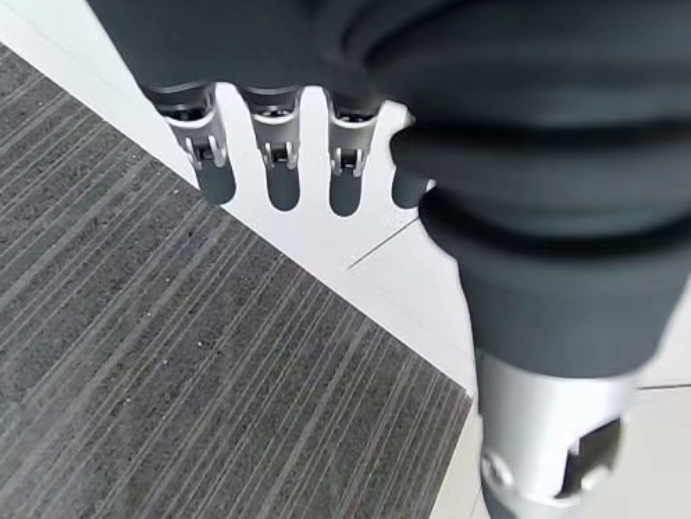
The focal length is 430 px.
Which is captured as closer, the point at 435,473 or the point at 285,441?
the point at 285,441

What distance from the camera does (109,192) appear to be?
2.291 feet

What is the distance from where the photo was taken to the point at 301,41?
0.069 meters

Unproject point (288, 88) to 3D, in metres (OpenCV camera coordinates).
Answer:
(-0.011, -0.031, 0.082)

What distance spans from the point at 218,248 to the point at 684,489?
27.64 inches

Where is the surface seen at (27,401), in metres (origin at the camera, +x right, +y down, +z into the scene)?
(-0.428, 0.191, 0.563)

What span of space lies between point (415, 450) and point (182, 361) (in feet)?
1.423

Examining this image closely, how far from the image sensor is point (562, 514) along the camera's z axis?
6.3cm

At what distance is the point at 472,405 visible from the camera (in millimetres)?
831

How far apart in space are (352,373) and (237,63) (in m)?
0.720

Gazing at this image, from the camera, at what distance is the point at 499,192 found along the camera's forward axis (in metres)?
0.049

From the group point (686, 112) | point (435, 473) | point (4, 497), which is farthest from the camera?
point (435, 473)

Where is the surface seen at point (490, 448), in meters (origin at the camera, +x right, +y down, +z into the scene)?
(0.022, 0.030, 0.065)

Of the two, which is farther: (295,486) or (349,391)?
(349,391)

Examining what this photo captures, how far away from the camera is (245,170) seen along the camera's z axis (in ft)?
2.139

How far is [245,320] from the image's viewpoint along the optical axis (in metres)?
0.713

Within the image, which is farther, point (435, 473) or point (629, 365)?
point (435, 473)

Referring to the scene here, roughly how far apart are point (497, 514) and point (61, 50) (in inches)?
32.19

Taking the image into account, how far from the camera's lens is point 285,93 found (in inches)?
5.22

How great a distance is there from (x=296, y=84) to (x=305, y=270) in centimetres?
71.2

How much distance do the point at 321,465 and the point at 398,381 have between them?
8.06 inches

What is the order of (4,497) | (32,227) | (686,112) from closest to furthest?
(686,112) → (4,497) → (32,227)

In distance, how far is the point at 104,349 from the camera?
0.620 metres
